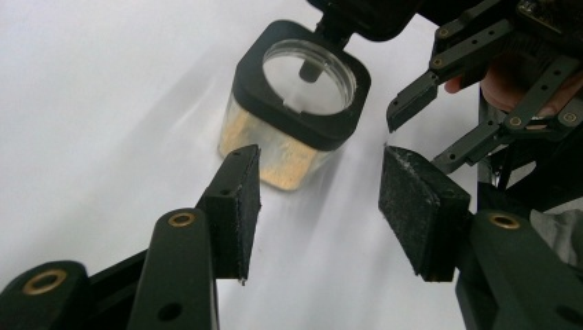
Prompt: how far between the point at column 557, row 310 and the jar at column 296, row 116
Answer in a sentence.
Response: They're about 12.6 centimetres apart.

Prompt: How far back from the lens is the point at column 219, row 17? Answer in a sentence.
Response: The depth is 28.5 centimetres.

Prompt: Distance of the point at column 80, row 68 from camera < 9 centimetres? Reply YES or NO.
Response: NO.

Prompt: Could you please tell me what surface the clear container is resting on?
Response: A white surface.

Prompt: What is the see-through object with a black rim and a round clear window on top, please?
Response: It is a clear container with a black lid.

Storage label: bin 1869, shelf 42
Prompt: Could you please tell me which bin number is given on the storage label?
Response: Bin 1869.

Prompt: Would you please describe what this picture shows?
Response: A clear container with a black lid and tan contents sits on a white surface, with black gripper jaws in front of it and another black gripper at the upper right.

